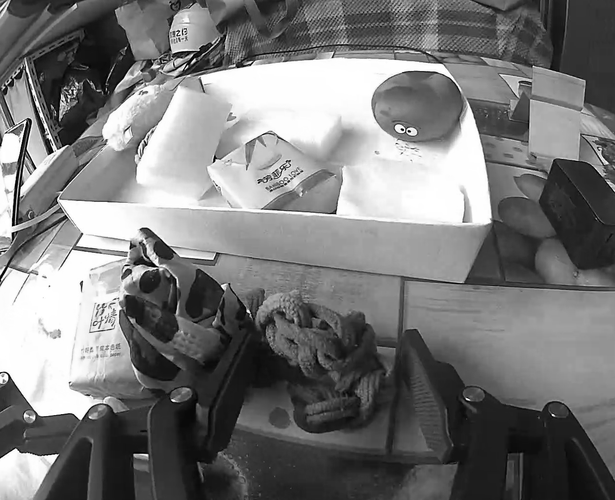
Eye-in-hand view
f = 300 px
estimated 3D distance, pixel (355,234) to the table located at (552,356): 112 mm
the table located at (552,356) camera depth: 101 mm
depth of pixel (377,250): 133 mm
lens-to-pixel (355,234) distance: 127 mm
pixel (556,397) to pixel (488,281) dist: 71 mm
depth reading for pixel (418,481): 83 mm
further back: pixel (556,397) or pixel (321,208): pixel (321,208)
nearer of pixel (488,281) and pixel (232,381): pixel (232,381)
